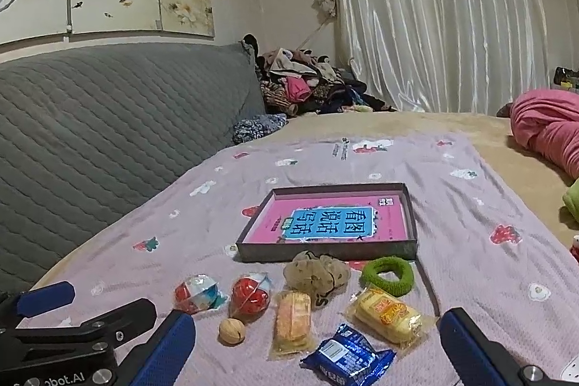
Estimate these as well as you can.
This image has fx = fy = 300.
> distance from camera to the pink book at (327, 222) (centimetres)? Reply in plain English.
From the viewpoint of this photo, the pink book at (327, 222) is 57.4 cm away.
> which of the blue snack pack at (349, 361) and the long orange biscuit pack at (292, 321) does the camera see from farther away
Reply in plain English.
Between the long orange biscuit pack at (292, 321) and the blue snack pack at (349, 361), the one that lies farther from the camera is the long orange biscuit pack.
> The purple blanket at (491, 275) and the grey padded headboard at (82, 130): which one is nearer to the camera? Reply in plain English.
Comparing the purple blanket at (491, 275) with the grey padded headboard at (82, 130), the nearer to the camera is the purple blanket.
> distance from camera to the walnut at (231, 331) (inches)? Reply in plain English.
Measured from the camera, the walnut at (231, 331) is 12.9 in away.
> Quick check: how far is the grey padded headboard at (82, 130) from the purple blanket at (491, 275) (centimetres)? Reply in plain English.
In the real scene, the grey padded headboard at (82, 130) and the purple blanket at (491, 275) are separated by 101.7 cm, point to point.
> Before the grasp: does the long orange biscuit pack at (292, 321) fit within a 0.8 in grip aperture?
No.
